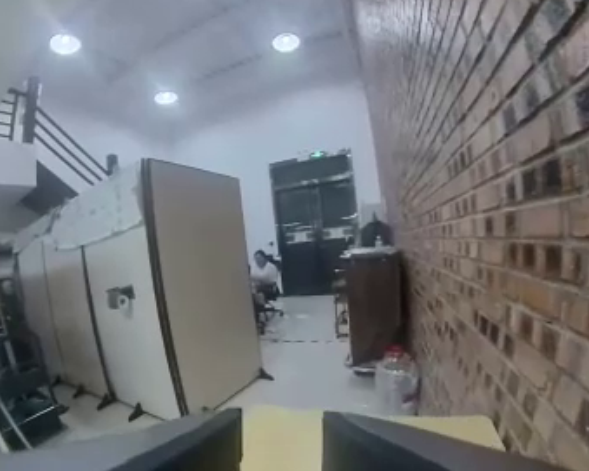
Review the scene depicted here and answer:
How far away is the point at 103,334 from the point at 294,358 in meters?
1.863

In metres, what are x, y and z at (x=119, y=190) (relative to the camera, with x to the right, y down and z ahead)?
(-1.170, -0.339, 1.572)

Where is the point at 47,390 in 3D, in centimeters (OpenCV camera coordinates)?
(-196.0, 113.8, 133.4)

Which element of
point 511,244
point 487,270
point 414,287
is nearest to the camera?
point 511,244

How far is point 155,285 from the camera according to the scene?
1.475 meters

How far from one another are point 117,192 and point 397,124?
78.77 inches

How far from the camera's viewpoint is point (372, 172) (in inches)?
210.40

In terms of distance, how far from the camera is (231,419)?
0.278ft

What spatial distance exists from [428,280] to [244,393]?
169.3 cm

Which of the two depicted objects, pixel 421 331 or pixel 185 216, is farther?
pixel 185 216

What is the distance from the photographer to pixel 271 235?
5.766 meters

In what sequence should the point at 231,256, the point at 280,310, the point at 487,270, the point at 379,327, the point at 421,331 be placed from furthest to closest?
the point at 280,310
the point at 231,256
the point at 379,327
the point at 421,331
the point at 487,270

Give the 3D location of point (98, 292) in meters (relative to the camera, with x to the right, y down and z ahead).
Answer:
(-1.530, 0.399, 1.699)

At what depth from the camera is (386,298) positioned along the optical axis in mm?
1867

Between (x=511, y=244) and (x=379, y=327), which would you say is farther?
(x=379, y=327)

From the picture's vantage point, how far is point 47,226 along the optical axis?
1.997 meters

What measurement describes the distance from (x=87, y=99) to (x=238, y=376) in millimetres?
5562

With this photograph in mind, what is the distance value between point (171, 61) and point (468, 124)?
20.793 feet

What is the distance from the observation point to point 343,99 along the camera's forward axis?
216.53 inches

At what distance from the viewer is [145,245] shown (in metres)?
1.482

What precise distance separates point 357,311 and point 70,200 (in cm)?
256.1

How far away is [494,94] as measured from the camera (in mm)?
422

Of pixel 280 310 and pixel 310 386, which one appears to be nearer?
pixel 310 386
